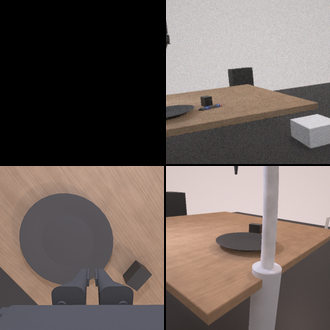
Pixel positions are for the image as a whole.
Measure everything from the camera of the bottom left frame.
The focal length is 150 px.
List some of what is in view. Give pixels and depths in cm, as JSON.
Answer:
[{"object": "block", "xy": [136, 275], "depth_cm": 40.1}, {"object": "plate", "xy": [65, 237], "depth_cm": 43.8}]

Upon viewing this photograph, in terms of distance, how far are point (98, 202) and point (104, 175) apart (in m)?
0.070

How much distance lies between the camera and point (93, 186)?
1.303ft

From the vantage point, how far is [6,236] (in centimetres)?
45.8

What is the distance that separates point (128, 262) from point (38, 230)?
0.285 metres

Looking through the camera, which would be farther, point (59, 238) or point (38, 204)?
point (59, 238)

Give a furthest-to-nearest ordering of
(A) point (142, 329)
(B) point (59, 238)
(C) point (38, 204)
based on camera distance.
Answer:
(B) point (59, 238) → (C) point (38, 204) → (A) point (142, 329)

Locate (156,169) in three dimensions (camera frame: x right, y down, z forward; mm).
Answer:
(194, -205, 371)

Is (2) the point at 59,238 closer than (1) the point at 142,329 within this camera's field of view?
No

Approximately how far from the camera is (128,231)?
42.1cm

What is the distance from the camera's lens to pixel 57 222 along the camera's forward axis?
0.428 m

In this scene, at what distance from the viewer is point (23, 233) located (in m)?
0.428

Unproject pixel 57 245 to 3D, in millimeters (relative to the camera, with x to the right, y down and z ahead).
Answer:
(-74, -7, 448)

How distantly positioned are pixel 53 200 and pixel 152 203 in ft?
0.885

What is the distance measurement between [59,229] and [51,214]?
4.8 centimetres

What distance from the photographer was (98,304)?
498 millimetres

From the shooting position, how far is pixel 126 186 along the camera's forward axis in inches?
15.33

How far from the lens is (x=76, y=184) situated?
39.9 centimetres
